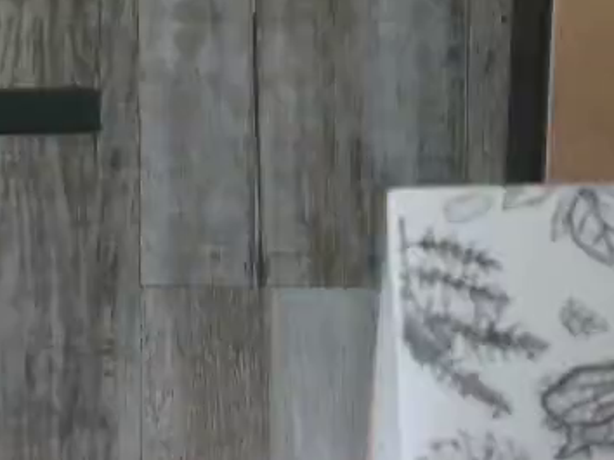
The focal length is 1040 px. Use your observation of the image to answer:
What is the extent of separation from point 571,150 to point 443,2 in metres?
0.105

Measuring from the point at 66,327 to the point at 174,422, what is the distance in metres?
0.059

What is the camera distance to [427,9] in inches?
17.03

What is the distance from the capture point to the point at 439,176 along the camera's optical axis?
0.431 metres

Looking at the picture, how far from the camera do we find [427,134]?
0.432 metres

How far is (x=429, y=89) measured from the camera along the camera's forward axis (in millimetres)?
432

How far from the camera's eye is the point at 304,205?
43.1 cm

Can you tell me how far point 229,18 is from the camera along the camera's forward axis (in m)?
0.433

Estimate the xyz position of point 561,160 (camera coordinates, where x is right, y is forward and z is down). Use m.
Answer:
(0.087, 0.358, -0.024)

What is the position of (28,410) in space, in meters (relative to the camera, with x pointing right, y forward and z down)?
(-0.114, 0.431, 0.074)

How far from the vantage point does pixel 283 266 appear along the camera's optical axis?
431mm

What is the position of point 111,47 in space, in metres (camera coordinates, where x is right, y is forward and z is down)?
(-0.078, 0.434, -0.073)

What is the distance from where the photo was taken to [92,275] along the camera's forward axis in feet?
1.416

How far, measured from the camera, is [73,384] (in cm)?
43.1

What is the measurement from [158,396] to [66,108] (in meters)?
0.122

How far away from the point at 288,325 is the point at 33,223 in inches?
4.38

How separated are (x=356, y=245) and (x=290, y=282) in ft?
0.102

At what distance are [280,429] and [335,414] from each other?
2.4 cm
